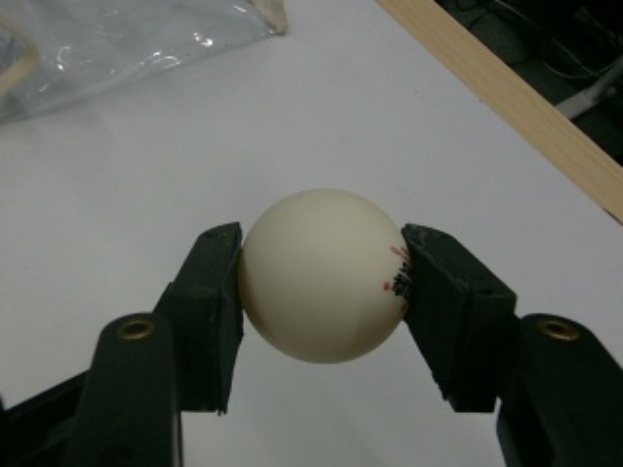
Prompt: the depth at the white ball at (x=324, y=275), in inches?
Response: 3 inches or so.

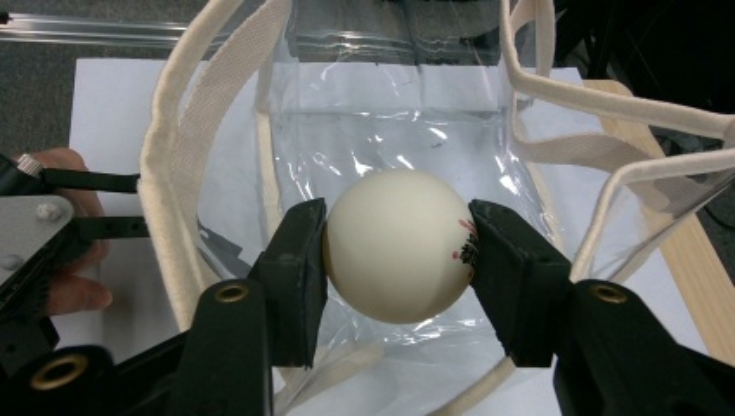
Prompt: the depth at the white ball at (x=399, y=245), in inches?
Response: 3 inches or so.

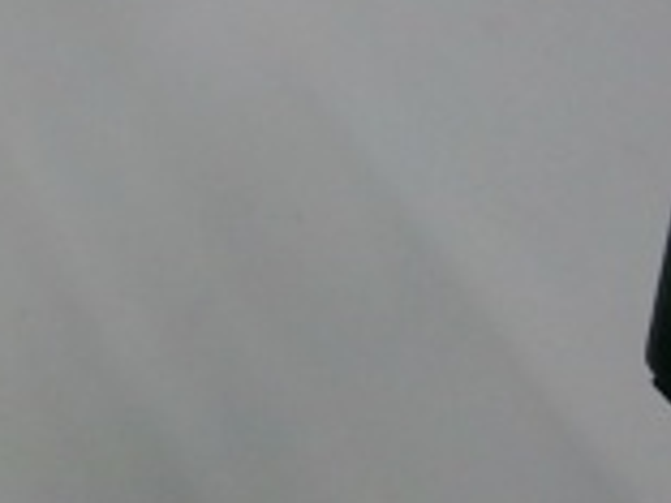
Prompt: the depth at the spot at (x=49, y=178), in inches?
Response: 10 inches or so.

